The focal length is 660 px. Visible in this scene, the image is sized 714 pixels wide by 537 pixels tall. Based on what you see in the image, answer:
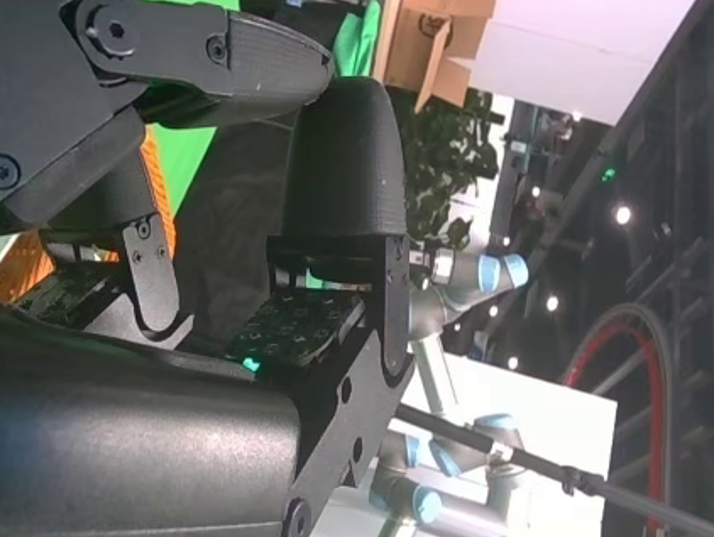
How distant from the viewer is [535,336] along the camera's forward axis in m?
5.899

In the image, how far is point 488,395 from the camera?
6.664 feet

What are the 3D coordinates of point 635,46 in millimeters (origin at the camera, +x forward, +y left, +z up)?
(2645, -1101, 882)

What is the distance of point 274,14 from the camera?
1304 millimetres

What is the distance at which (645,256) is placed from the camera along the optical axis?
546.1 cm

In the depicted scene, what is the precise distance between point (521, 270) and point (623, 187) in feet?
16.566

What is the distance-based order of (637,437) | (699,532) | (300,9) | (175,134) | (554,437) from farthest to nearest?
(637,437) > (554,437) > (300,9) > (699,532) > (175,134)

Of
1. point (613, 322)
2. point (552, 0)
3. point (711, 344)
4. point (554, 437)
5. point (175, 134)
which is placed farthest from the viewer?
point (613, 322)

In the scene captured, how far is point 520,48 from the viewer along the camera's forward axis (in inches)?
108.12

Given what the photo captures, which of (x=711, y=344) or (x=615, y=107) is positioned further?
(x=711, y=344)

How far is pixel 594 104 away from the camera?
291.4 centimetres

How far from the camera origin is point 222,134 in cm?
116.2

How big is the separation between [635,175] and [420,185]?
236.9cm

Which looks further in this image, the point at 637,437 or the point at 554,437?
the point at 637,437

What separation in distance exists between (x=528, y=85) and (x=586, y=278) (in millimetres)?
3412

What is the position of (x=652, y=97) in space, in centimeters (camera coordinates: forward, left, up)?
(556.8, -244.7, 142.6)

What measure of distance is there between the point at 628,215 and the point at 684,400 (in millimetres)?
2113

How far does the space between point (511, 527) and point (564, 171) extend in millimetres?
4792

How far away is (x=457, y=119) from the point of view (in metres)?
4.691

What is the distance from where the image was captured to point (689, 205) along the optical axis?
4.793 m

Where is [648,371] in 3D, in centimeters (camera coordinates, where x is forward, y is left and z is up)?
(481.5, -206.1, -72.9)

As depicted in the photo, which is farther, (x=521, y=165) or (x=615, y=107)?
(x=521, y=165)

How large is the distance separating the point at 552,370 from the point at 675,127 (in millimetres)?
2230
